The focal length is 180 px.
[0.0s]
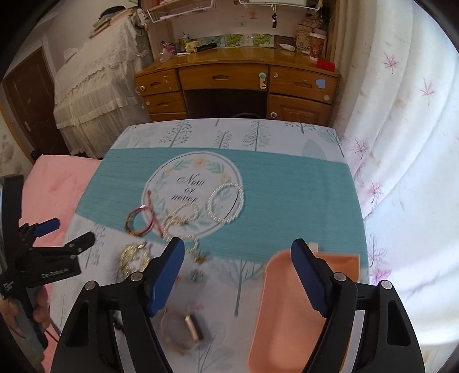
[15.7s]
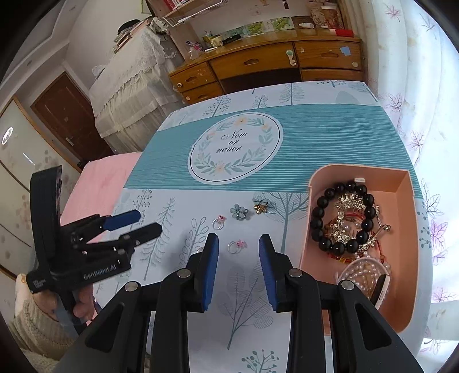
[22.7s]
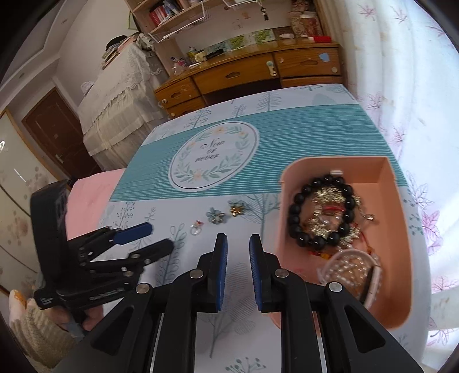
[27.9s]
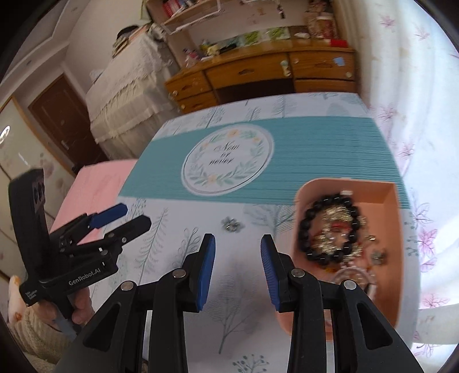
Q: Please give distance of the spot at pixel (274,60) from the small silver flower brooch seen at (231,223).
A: 875 mm
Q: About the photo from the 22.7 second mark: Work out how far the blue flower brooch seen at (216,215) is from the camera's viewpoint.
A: 244 mm
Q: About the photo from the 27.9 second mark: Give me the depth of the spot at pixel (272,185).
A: 275 mm
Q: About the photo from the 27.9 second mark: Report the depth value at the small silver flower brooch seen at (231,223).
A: 261 mm
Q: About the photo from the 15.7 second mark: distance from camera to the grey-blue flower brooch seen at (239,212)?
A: 246 mm
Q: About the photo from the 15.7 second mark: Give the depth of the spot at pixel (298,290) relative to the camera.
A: 66 mm
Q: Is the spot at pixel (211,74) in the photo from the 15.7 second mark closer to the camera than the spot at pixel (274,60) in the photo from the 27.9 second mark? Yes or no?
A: no
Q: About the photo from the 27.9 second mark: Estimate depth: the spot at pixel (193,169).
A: 365 mm
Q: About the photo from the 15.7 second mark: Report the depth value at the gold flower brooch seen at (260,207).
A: 238 mm
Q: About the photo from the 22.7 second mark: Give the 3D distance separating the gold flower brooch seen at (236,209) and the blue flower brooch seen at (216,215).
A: 31 mm
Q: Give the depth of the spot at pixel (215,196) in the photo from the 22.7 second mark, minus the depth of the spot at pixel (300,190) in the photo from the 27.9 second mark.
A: 77 mm
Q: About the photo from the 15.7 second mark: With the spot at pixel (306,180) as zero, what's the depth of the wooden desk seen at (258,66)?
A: 519 mm
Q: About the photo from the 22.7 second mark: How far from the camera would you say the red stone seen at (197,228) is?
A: 248 mm
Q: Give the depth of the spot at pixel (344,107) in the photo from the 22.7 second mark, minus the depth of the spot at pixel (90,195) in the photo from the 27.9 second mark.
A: -559 mm
